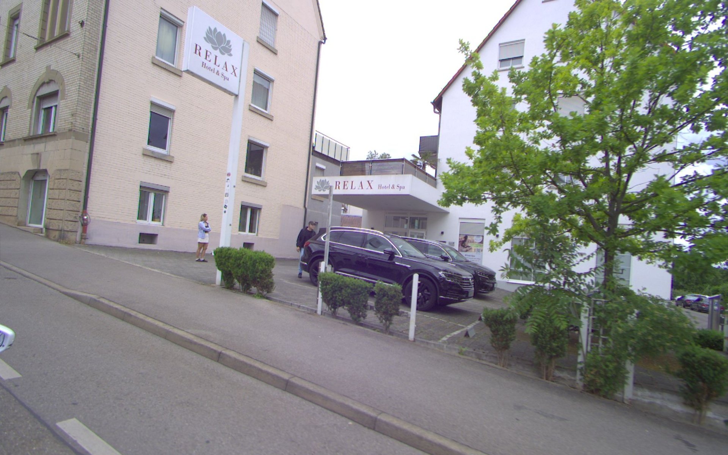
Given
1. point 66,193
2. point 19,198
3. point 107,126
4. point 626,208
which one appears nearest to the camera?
point 626,208

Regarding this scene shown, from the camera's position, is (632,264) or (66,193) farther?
(632,264)

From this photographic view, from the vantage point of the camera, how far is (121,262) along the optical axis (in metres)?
9.63

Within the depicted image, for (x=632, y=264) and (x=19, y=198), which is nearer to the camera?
(x=19, y=198)

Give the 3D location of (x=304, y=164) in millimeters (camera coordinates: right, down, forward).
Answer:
(-3430, -3977, 21053)

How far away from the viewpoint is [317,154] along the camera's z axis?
22.0 metres

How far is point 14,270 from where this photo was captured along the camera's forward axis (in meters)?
7.27

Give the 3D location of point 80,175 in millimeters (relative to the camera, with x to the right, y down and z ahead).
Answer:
(-8992, -1887, 11781)

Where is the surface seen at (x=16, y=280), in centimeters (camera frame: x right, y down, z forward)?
(-617, 72, 662)

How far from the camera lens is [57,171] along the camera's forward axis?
38.9 feet

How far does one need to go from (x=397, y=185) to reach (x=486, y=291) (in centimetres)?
505

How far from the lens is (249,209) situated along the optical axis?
18.1 metres

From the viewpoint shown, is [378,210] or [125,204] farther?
[378,210]

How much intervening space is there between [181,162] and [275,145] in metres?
5.33

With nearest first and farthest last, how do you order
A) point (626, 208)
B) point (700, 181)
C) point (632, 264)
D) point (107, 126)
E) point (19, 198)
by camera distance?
point (700, 181) → point (626, 208) → point (107, 126) → point (19, 198) → point (632, 264)

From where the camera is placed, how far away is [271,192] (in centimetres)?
1904

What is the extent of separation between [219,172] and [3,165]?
7758mm

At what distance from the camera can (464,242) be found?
1836 centimetres

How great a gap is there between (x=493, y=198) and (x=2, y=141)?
19.6 meters

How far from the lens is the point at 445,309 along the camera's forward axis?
9.68 m

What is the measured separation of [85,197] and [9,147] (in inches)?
211

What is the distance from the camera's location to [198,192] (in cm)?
1542

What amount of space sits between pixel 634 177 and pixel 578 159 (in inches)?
81.5
